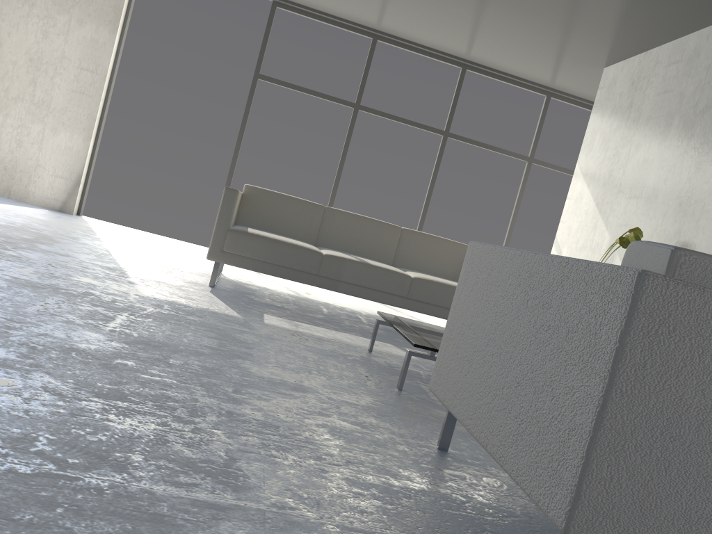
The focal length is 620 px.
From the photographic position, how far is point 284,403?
178 cm

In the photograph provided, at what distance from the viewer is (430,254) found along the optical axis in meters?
4.40

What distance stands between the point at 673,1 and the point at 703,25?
379 millimetres

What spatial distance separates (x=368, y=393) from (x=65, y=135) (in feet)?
15.3

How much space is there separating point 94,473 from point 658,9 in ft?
14.6

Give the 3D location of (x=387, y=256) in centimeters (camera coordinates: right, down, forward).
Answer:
(22, -7, 436)

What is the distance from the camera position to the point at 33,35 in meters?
5.49

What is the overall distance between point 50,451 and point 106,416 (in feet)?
0.73

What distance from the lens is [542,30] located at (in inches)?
196

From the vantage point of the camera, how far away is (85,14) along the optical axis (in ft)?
18.2

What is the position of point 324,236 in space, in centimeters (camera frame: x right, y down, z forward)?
(-22, -21, 427)

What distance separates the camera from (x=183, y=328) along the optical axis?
238cm

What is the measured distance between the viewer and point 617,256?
4.53 meters

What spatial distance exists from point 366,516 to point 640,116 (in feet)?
14.5

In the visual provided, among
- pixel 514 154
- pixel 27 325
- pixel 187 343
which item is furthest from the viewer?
pixel 514 154

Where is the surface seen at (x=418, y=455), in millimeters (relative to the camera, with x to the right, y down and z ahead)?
(167, 504, 1653)

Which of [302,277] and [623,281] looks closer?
[623,281]

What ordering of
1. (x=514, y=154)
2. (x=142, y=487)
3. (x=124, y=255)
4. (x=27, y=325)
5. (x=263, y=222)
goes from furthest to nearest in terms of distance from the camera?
(x=514, y=154) → (x=263, y=222) → (x=124, y=255) → (x=27, y=325) → (x=142, y=487)

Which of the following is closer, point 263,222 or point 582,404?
point 582,404

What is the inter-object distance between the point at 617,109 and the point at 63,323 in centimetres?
459

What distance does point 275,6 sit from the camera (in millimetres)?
5942

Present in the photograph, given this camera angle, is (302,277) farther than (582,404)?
Yes

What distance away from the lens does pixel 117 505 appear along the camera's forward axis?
39.7 inches
